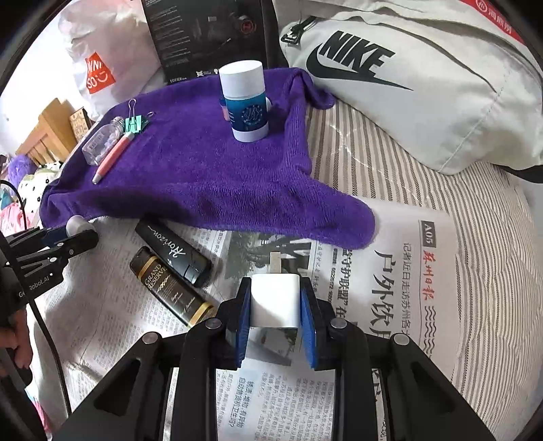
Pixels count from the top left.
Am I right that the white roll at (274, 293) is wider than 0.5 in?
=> yes
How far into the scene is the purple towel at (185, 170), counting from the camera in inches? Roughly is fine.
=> 7 in
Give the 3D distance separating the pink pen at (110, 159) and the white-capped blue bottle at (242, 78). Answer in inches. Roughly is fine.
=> 8 in
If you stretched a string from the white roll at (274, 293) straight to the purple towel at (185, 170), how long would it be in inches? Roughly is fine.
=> 6 in
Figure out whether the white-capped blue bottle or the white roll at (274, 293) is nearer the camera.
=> the white roll
